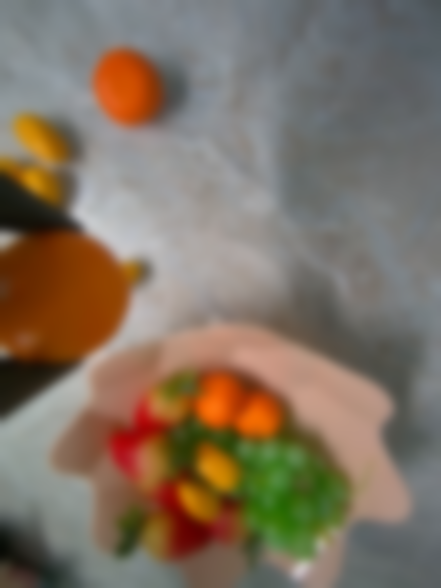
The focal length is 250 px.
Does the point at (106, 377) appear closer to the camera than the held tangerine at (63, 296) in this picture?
No
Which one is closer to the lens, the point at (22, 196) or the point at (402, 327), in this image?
The point at (22, 196)
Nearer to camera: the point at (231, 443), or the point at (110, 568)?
The point at (231, 443)
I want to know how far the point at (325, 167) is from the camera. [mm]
192 mm
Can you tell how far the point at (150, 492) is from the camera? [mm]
217 mm
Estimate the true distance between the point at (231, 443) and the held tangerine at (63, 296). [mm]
205 mm
